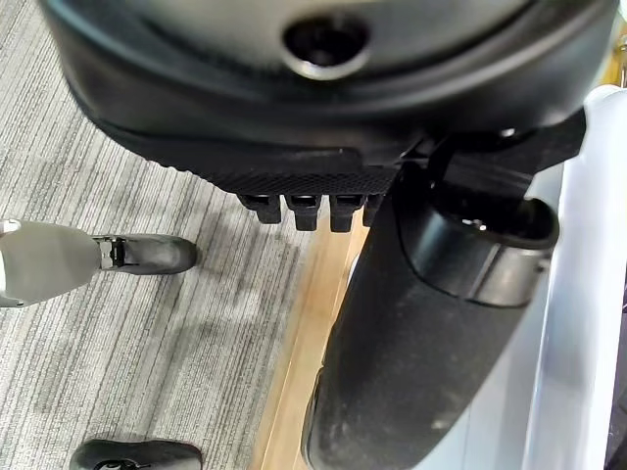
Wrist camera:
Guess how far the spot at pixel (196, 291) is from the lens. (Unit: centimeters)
52.1 cm
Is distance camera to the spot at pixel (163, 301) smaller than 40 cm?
no
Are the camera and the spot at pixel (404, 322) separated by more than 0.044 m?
yes
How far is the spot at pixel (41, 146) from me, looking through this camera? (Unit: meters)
0.478 m
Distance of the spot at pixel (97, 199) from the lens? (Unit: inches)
19.2 in
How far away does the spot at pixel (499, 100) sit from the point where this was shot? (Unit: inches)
2.0 in
